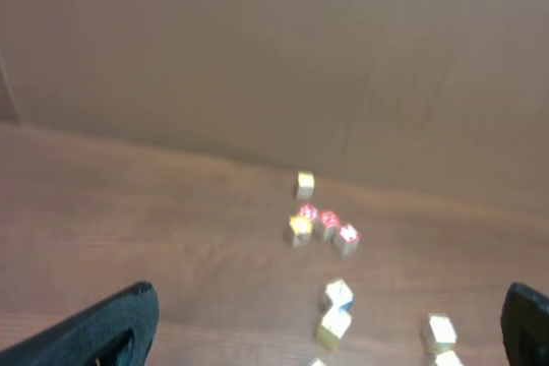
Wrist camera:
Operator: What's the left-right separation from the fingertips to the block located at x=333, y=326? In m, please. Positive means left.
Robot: -0.012
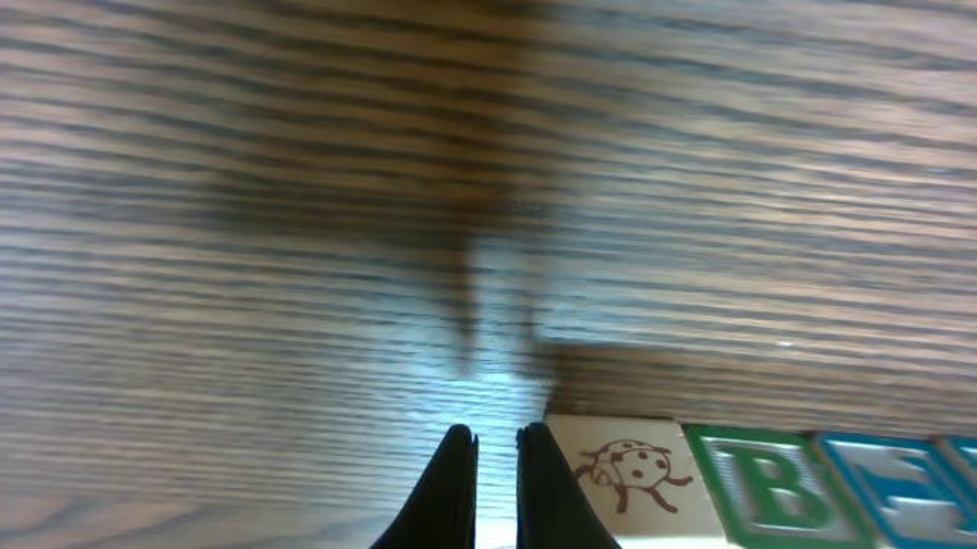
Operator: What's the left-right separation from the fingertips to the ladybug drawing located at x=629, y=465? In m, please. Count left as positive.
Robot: -0.029
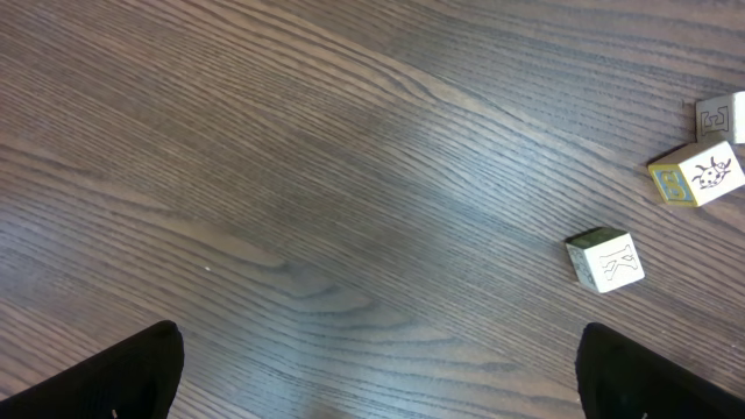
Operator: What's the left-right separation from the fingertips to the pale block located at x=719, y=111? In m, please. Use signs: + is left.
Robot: -0.214
